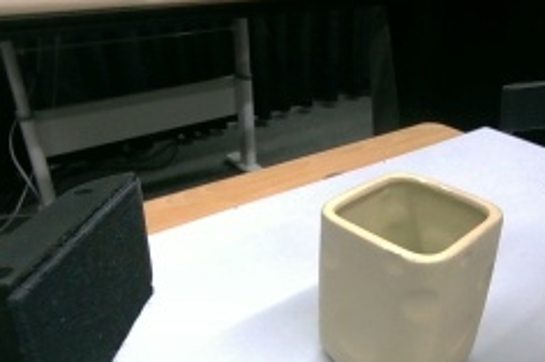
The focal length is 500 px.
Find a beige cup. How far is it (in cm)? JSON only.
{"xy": [421, 289], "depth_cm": 24.4}
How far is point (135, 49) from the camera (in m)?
2.013
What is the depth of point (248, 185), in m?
0.578
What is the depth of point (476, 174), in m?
0.578
